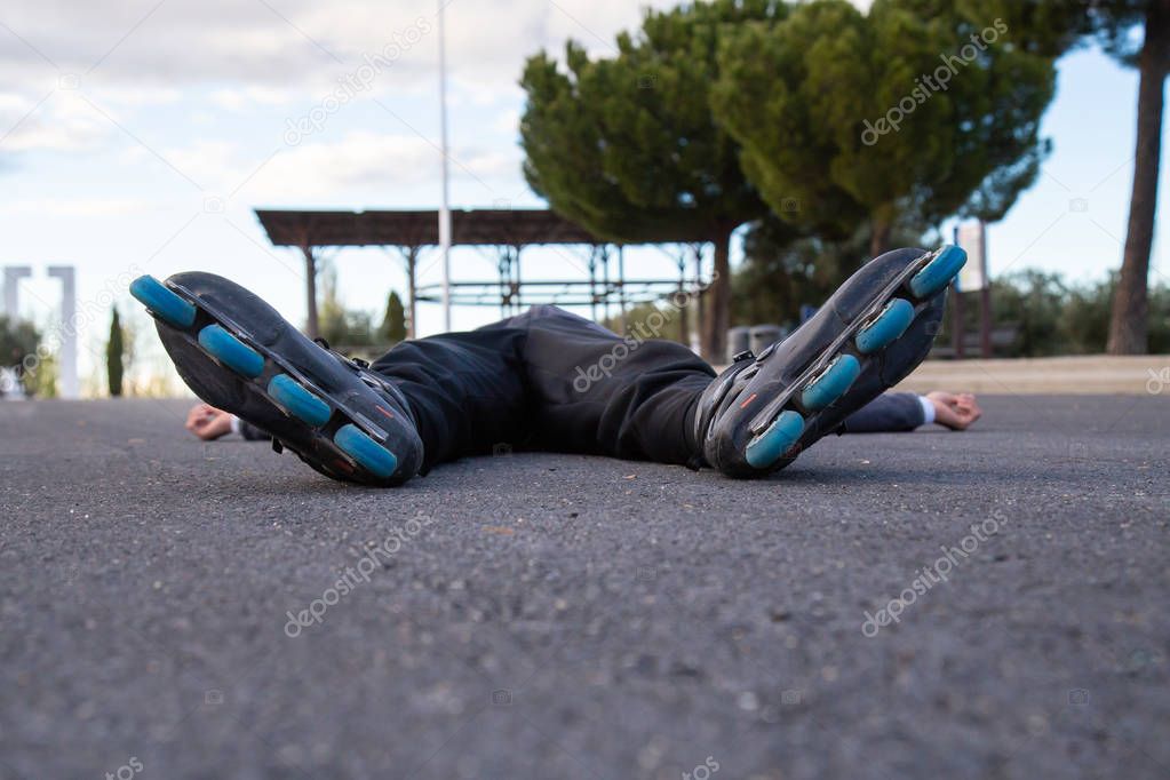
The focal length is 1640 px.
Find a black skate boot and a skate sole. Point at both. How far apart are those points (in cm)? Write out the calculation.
Black skate boot: pixel (283, 379), depth ≈ 144.5 cm
Skate sole: pixel (277, 383), depth ≈ 144.2 cm
Difference in the image plane ≈ 0.5 cm
Depth difference = 144.5 − 144.2 = 0.3 cm
Straight-line distance = √(difference in the image plane² + depth difference²) = √(0.5² + 0.3²) = 0.6 cm
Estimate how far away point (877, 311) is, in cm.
148.0
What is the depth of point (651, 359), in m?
1.852
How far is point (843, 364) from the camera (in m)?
1.462
